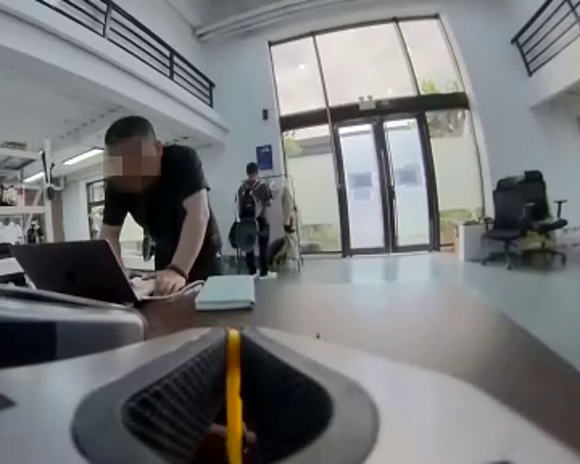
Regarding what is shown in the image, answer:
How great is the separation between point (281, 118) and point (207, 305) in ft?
12.083

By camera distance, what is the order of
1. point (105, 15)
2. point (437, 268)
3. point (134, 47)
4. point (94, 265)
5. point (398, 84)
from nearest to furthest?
1. point (94, 265)
2. point (105, 15)
3. point (134, 47)
4. point (437, 268)
5. point (398, 84)

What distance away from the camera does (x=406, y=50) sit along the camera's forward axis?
3.132 m

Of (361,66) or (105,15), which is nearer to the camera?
(105,15)

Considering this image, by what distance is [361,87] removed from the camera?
335.0 centimetres

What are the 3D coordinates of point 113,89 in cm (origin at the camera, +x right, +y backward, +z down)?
(-146.5, -150.1, -121.4)

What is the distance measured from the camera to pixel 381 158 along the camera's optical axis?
355.0 cm

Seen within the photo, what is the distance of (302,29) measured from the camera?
3.200 meters

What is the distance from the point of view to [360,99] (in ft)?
11.122

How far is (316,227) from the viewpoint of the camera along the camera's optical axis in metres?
3.847

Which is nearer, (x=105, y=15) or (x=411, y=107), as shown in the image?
(x=105, y=15)

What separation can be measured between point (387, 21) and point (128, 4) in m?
3.808

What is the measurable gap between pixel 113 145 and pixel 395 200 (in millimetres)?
3720

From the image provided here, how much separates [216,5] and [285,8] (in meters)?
1.254

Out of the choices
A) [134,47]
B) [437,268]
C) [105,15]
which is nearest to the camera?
[105,15]

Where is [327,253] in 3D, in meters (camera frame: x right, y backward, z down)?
(0.592, -3.878, 0.341)

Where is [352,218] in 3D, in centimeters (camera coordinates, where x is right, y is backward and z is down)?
(95.0, -377.0, -20.0)

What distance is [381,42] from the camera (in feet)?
10.386

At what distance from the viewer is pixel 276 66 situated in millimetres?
3457

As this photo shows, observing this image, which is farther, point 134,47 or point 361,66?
point 361,66

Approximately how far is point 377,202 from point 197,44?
3852 mm

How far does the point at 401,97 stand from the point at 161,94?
3333 mm

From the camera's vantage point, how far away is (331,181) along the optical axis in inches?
145.73
